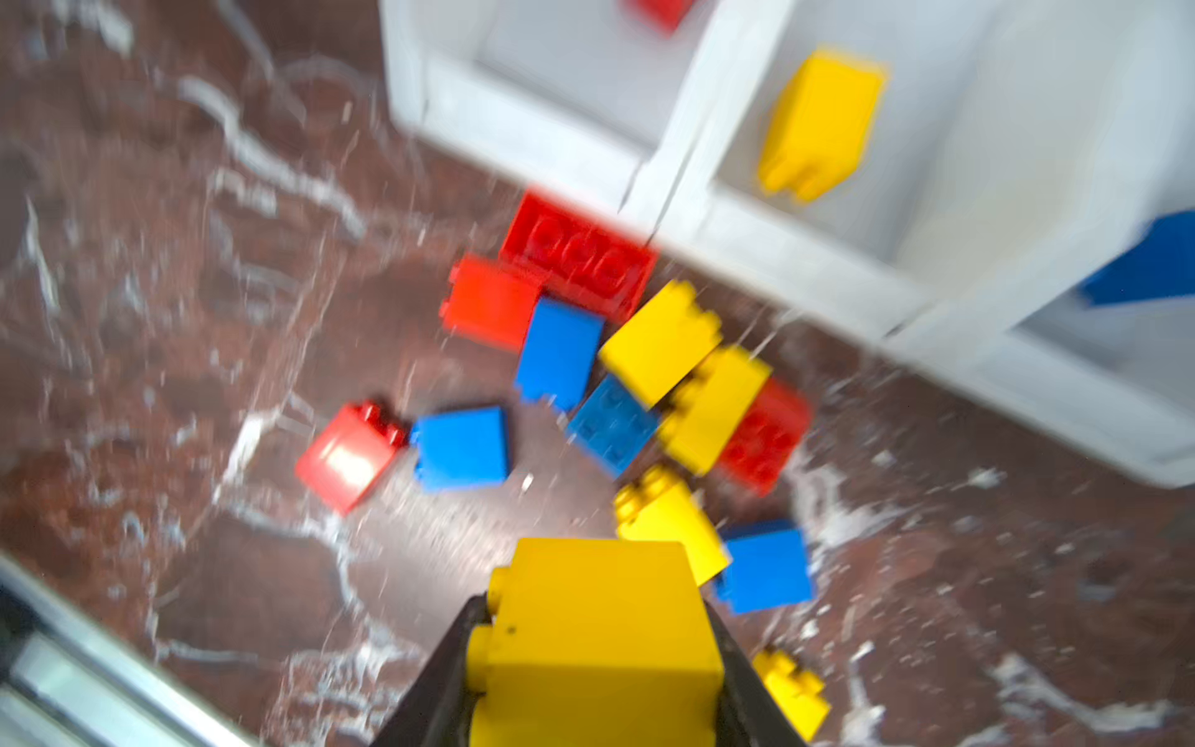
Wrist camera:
Question: Were the yellow cube at x=815, y=146 and the blue cube at x=566, y=330 swapped, would the camera then see the blue cube at x=566, y=330 to the left or right of the yellow cube at x=815, y=146?
Answer: right

Question: Would sliding the yellow cube at x=815, y=146 rightward in the image start closing the horizontal gap to the blue brick at x=612, y=426?
Answer: no

